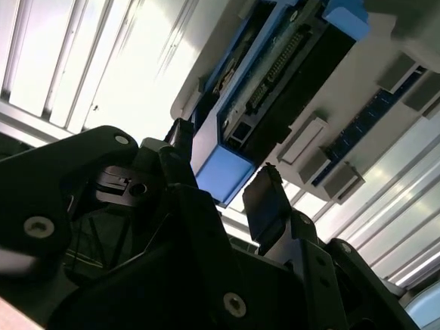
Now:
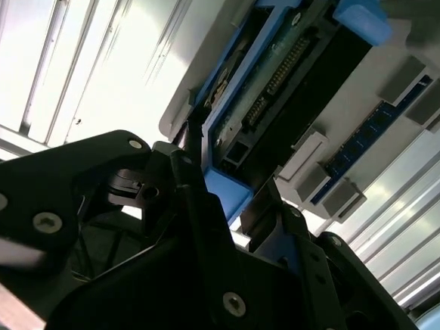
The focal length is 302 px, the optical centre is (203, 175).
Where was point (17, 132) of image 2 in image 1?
[40, 117]
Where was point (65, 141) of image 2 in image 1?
[82, 127]
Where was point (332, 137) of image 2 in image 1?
[332, 123]
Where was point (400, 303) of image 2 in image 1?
[398, 283]
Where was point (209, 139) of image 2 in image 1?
[217, 121]
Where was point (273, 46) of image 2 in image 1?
[274, 39]
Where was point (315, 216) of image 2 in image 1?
[316, 198]
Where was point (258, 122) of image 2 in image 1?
[259, 105]
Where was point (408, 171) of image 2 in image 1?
[406, 156]
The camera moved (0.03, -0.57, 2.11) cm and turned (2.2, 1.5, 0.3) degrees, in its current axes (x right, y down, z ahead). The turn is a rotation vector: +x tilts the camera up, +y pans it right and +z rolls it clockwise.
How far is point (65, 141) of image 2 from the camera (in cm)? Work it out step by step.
Match in image 1: (82, 127)
Lens distortion: small
With the camera's turn undone = (82, 127) rotated by (-2.2, -1.5, -0.3) degrees = (73, 139)
Parallax in x = 73 - 65 = 8 px, too small to triangulate
Estimated depth ≈ 28.5 cm
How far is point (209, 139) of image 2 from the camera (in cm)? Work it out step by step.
Match in image 1: (217, 121)
Lens distortion: small
With the camera's turn undone = (217, 121) rotated by (-2.2, -1.5, -0.3) degrees = (209, 133)
Parallax in y = 133 - 139 = -6 px, too small to triangulate
Estimated depth ≈ 13.6 cm
